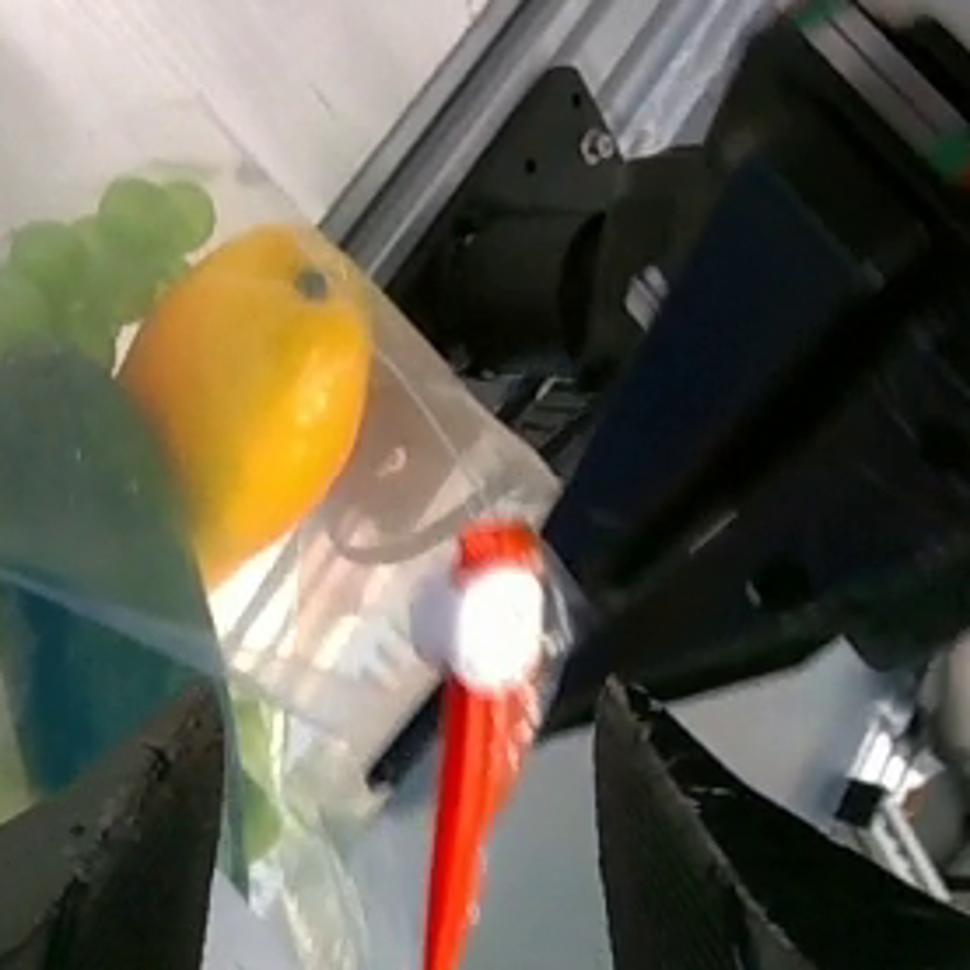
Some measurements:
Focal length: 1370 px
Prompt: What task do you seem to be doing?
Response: I seem to be handling clear plastic bags with produce in them.

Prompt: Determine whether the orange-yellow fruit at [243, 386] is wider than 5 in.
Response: No

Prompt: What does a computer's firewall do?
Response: It monitors network traffic and blocks connections that aren't allowed.

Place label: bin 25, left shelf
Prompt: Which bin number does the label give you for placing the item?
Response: The label says bin 25.

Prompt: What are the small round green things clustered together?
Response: They look like a bunch of green grapes.

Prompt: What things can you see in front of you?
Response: Mango-like fruit, green grapes, clear plastic bags, a red object, gripper fingers, dark equipment

